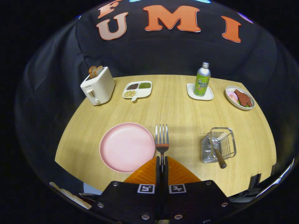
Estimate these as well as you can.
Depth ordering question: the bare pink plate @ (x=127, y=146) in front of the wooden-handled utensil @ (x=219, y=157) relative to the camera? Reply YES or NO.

NO

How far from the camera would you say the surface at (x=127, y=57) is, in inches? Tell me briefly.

The range from the camera to the surface at (x=127, y=57) is 26.4in.

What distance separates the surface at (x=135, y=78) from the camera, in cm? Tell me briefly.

The estimated depth of the surface at (x=135, y=78) from the camera is 67.8cm.

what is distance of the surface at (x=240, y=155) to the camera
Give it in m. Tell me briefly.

In this image, the depth of the surface at (x=240, y=155) is roughly 0.211m.

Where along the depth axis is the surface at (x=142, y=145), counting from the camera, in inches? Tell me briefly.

The z-distance from the camera to the surface at (x=142, y=145) is 12.5in.

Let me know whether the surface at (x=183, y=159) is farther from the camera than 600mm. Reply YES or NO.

NO

